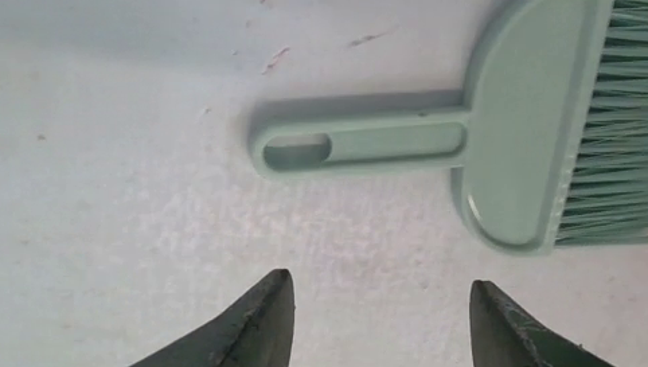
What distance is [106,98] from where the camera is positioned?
7.30 inches

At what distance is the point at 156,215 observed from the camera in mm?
206

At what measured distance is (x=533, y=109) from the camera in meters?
0.227

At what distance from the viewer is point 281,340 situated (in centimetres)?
12.2

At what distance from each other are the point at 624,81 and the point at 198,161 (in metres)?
0.174

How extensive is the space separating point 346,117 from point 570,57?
93 mm

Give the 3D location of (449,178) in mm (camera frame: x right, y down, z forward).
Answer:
(51, -2, 231)

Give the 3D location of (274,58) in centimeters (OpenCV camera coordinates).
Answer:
(-1.5, -4.0, 19.3)

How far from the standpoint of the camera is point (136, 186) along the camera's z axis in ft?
0.656

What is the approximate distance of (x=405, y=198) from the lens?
0.756ft

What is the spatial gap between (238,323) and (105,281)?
4.78 inches

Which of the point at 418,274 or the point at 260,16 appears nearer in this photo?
the point at 260,16

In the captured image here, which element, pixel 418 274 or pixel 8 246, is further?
pixel 418 274

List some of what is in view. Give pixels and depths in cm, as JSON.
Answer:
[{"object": "brush handle", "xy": [360, 144], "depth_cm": 21.5}]

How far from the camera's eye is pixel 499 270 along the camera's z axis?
0.262 m

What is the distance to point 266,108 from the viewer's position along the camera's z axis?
19.9 centimetres

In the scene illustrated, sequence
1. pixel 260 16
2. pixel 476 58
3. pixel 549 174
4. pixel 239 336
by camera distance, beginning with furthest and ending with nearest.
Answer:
1. pixel 549 174
2. pixel 476 58
3. pixel 260 16
4. pixel 239 336
